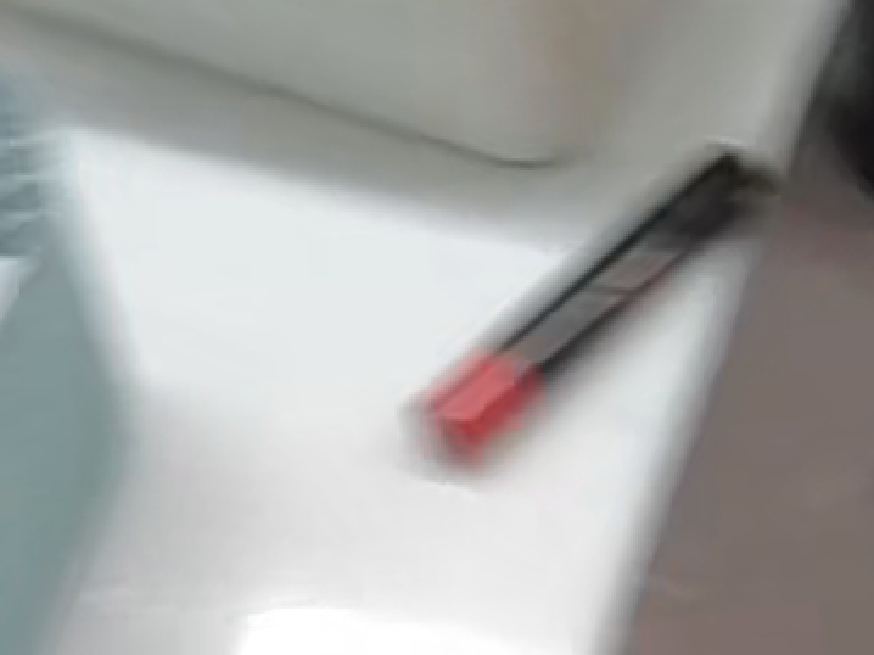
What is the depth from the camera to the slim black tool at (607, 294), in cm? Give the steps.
Opposite edges: (433, 449), (748, 157)
Actual span across the line of sight: about 8.7 cm
Apparent span = sqrt((748 - 433)^2 + (449 - 157)^2) = 430 px
Focal length: about 1720 px
Depth = focal length * actual span / apparent span = 1720 * 8.7 / 430 = 34.8 cm
